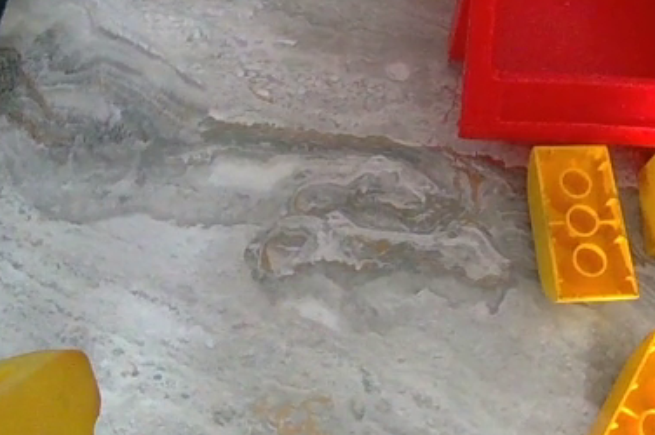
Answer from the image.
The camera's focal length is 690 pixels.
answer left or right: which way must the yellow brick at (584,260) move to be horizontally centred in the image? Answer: Left
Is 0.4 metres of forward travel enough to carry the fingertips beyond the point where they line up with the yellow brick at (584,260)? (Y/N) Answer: Y
